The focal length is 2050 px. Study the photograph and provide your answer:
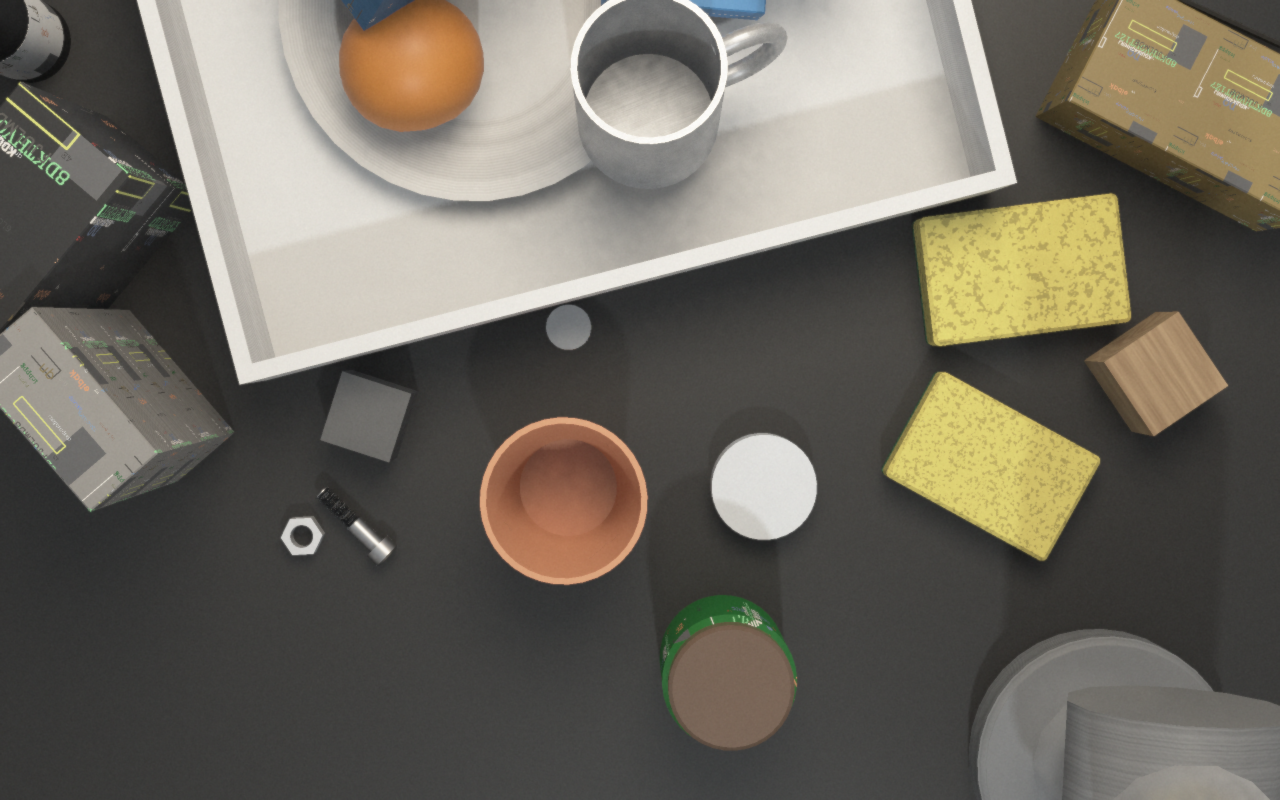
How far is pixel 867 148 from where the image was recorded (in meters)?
1.090

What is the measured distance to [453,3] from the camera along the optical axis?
108.1cm

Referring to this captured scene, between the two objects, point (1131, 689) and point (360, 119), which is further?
point (360, 119)

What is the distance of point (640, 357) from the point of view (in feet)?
3.596

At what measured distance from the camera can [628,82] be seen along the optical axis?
1.063 m

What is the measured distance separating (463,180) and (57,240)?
22.6 cm

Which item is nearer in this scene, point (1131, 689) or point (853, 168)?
point (1131, 689)

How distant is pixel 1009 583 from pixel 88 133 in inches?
20.81

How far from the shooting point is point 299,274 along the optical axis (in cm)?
109.0

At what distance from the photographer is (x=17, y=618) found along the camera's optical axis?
3.604 ft

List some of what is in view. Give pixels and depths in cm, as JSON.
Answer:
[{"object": "block", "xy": [1156, 373], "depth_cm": 105.2}, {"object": "cap", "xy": [763, 486], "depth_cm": 107.9}]

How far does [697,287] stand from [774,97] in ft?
0.357

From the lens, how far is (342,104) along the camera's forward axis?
107.3cm

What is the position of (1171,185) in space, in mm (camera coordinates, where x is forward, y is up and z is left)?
(1089, 114, -283)

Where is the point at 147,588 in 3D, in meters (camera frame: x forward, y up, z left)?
(1.099, -0.101, 0.264)

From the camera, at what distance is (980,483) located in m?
1.075

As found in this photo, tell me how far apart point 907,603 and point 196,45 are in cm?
48.2
